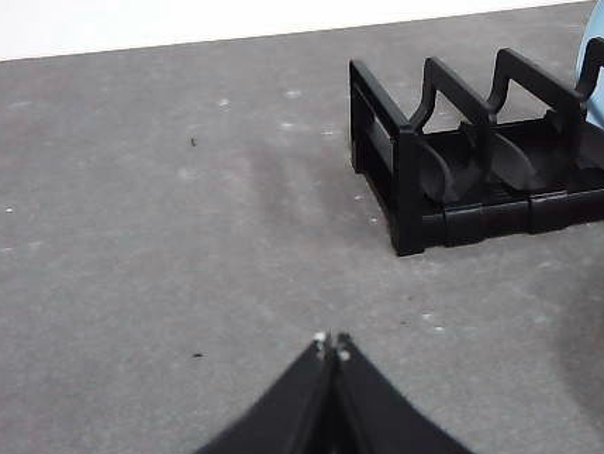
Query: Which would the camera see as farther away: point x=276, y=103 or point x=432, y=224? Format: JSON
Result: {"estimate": "point x=276, y=103"}
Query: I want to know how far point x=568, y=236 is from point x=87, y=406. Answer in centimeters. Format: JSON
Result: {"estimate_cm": 27}
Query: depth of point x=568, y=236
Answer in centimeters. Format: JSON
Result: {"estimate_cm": 36}
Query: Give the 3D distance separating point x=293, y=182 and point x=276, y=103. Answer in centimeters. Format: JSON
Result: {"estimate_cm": 15}
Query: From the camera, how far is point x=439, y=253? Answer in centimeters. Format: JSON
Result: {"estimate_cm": 36}
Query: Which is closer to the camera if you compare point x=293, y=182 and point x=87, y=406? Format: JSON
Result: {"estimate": "point x=87, y=406"}
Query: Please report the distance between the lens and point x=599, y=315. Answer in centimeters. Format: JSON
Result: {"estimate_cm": 31}
